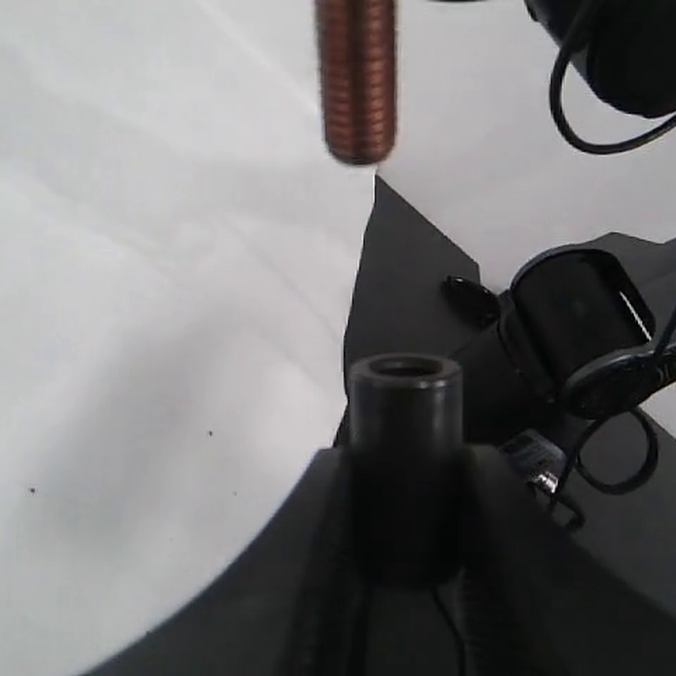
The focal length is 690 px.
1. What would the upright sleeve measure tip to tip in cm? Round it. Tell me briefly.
The actual length of the upright sleeve is close to 4 cm.
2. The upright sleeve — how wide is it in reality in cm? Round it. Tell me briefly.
The width across the upright sleeve works out to 2 cm.
